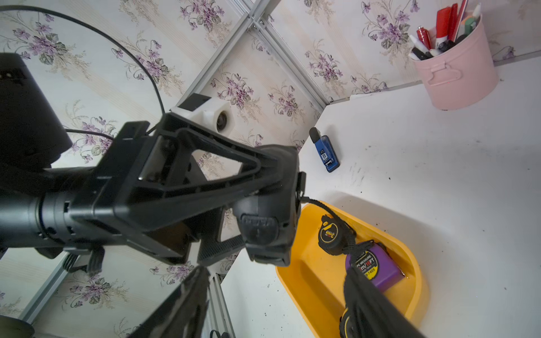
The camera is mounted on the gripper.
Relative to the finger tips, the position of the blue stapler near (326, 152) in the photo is higher.
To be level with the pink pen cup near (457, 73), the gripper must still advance 28 cm.
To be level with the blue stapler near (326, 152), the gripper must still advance 40 cm.
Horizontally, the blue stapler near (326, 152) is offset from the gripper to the right.
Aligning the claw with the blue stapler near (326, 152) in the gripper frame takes 14 cm right and 10 cm down.
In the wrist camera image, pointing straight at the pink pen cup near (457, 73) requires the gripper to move up.
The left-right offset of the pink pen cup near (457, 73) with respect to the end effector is 30 cm right.
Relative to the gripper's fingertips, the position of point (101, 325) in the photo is lower.
